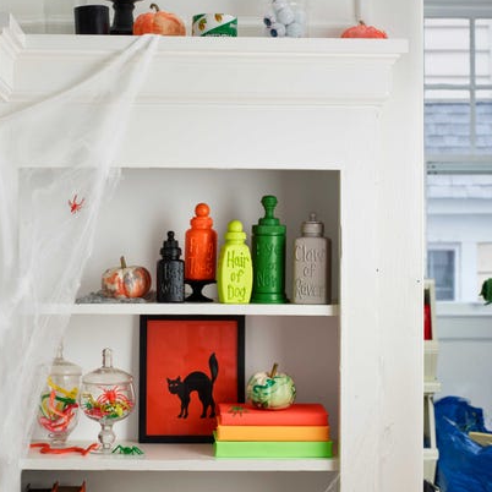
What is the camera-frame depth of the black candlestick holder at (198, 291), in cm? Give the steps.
Edges: (184, 291), (216, 291)
True size across the line of sight ≈ 7.7 cm
Apparent size = 216 - 184 = 32 px
Focal length ≈ 1100 px
Depth = focal length · true size / apparent size = 1100 · 7.7 / 32 = 264.7 cm
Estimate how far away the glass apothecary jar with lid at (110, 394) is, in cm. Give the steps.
Edges: (106, 348), (106, 453)
True size across the line of sight ≈ 25.1 cm
Apparent size = 453 - 348 = 105 px
Depth = focal length · true size / apparent size = 1100 · 25.1 / 105 = 263.0 cm
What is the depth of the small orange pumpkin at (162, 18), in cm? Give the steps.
Edges: (133, 26), (185, 28)
True size across the line of sight ≈ 12.1 cm
Apparent size = √((185 - 133)² + (28 - 26)²) = 52 px
Depth = focal length · true size / apparent size = 1100 · 12.1 / 52 = 256.0 cm
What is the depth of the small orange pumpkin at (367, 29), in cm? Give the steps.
Edges: (340, 35), (387, 35)
True size across the line of sight ≈ 10.8 cm
Apparent size = 387 - 340 = 47 px
Depth = focal length · true size / apparent size = 1100 · 10.8 / 47 = 252.8 cm
